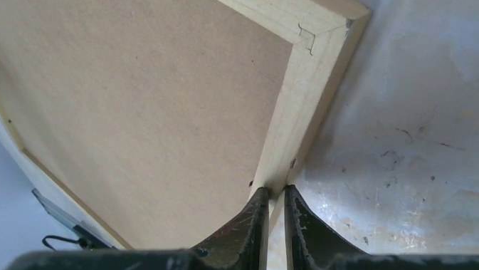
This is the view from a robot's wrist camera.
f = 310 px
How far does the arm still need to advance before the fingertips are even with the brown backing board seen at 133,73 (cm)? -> About 6.5 cm.
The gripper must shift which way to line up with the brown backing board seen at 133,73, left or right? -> Left.
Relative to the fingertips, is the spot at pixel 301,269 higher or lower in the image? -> Lower.
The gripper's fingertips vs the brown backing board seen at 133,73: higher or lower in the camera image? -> Lower.
